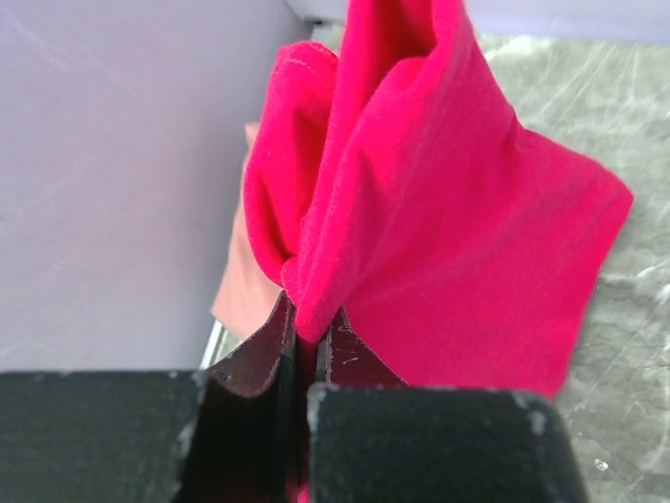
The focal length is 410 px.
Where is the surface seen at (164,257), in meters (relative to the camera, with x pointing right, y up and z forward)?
(-0.162, -0.003, 0.393)

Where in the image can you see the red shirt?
(440, 199)

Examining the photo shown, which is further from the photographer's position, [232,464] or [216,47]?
[216,47]

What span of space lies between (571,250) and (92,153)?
0.341 m

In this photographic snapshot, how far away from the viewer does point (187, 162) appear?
38.0cm

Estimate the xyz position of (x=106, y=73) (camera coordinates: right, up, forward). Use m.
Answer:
(-0.168, 0.133, 0.299)

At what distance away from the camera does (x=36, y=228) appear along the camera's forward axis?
0.968 feet

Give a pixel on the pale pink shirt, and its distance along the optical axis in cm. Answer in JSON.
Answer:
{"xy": [243, 283], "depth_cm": 38.8}

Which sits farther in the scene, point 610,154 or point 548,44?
point 548,44

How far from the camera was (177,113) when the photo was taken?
356 millimetres

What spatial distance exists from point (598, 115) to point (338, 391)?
0.326 meters

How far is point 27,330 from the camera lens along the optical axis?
313 millimetres

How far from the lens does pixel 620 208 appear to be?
0.848 feet

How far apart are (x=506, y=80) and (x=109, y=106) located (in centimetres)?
30.4

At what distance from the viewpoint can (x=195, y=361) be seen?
469mm

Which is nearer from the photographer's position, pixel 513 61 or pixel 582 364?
pixel 582 364

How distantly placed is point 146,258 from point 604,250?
0.367 m

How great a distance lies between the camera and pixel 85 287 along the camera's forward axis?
0.339 m

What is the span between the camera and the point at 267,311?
36.4 cm
